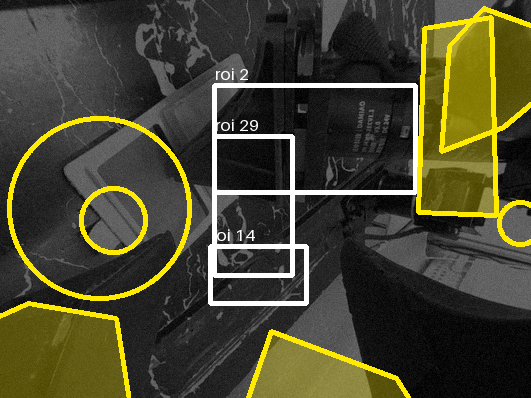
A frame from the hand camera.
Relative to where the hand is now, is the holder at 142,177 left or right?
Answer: Left
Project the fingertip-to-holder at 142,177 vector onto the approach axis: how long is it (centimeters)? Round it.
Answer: 7 cm
